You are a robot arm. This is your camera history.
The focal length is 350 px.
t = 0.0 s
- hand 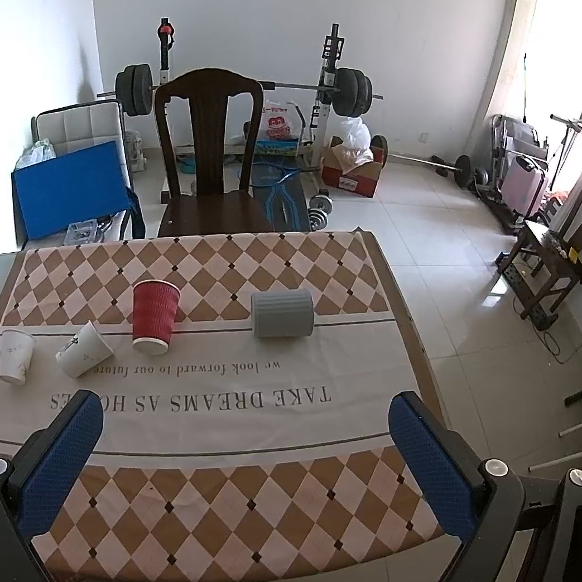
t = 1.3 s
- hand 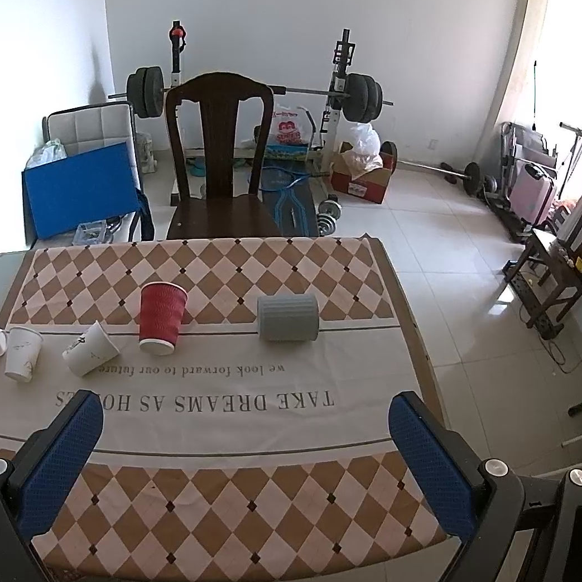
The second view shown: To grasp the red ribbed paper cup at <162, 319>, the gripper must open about 8 cm.
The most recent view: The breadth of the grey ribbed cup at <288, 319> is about 11 cm.
